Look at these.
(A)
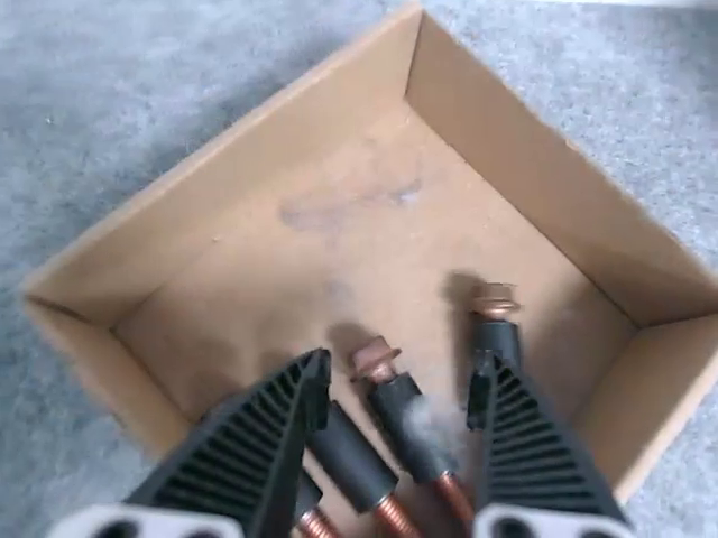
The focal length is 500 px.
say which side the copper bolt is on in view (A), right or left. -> Right.
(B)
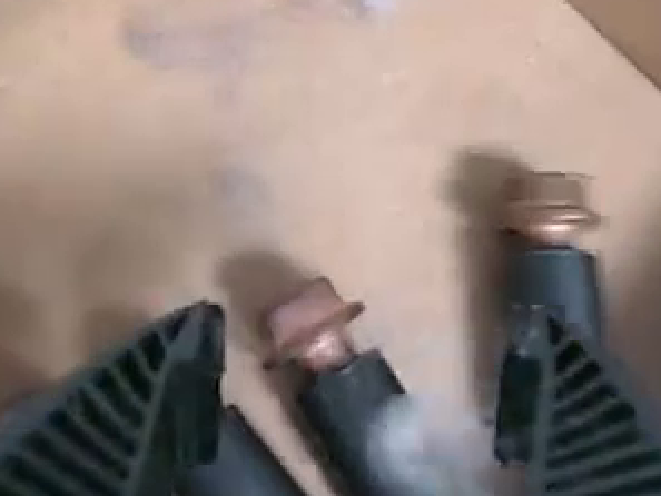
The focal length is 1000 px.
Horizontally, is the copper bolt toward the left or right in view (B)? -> Right.
